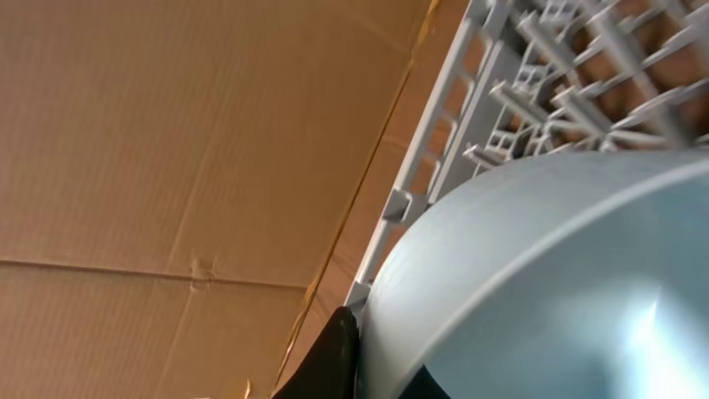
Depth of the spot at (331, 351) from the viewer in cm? It's about 6.9cm away.
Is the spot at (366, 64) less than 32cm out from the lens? no
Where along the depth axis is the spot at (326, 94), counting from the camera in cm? Its depth is about 46.8cm.
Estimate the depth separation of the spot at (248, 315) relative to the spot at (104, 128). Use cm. Around 17.1cm deeper.
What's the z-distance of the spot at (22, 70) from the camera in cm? Roughly 31.3cm.
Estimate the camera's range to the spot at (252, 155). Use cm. The camera is 44.6cm from the spot at (252, 155).
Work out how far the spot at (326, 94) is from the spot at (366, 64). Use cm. I get 7.0cm.
